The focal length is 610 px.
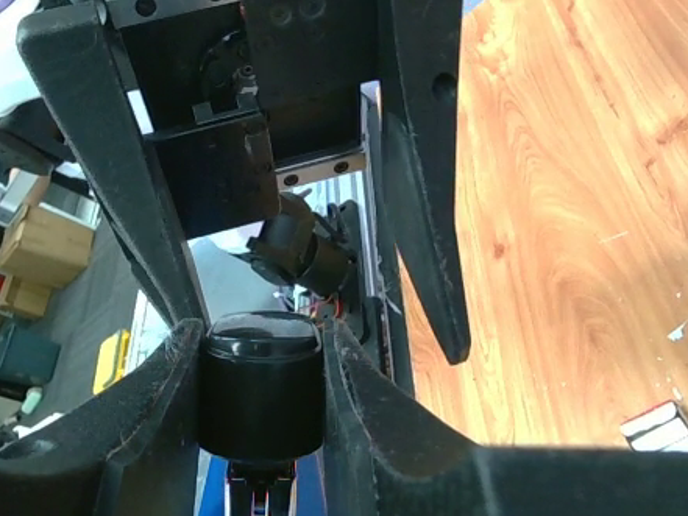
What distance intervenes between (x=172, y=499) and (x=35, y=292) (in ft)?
16.18

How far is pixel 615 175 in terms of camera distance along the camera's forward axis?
0.52 metres

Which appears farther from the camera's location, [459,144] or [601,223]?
[459,144]

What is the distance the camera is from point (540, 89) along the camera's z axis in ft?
2.04

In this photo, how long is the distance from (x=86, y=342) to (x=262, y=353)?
3.92 meters

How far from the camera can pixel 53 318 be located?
4340mm

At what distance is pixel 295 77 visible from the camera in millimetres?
182

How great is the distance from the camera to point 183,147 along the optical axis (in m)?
0.19

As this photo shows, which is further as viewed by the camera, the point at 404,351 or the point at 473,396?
the point at 404,351

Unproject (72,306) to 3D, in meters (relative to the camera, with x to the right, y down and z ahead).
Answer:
(-1.906, 0.341, 4.113)

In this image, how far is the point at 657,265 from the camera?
46.4cm

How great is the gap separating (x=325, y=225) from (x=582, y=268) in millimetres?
311

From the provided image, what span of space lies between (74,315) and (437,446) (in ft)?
14.43

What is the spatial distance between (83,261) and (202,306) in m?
4.39

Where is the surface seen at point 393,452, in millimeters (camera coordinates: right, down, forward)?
(6, 22, 70)

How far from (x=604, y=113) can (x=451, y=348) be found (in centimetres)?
44.6

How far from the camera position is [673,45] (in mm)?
531

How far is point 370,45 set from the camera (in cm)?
18.3

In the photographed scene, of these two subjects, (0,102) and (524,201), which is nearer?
(0,102)

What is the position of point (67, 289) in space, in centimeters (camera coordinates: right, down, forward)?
(-206.7, 23.4, 438.0)

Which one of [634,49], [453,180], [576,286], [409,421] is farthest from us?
[634,49]

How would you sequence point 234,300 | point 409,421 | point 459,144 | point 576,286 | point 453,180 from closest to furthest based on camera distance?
1. point 409,421
2. point 453,180
3. point 576,286
4. point 459,144
5. point 234,300

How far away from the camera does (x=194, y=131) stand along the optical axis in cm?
18.5
